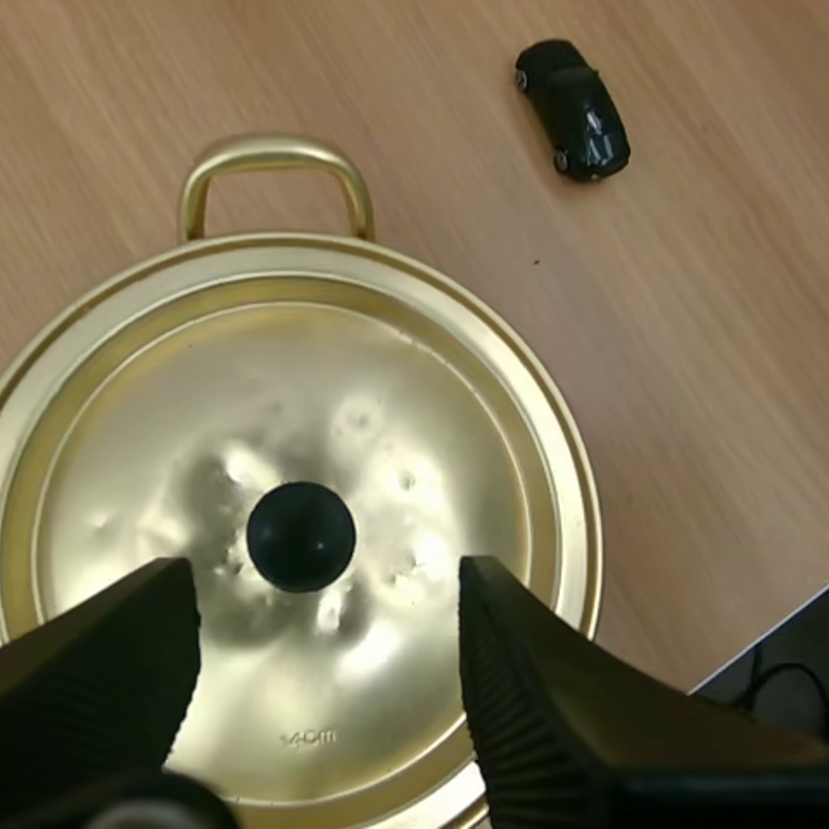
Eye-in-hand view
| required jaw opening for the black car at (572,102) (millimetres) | 29 |
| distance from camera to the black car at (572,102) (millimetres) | 279 |
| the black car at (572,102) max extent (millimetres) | 65 |
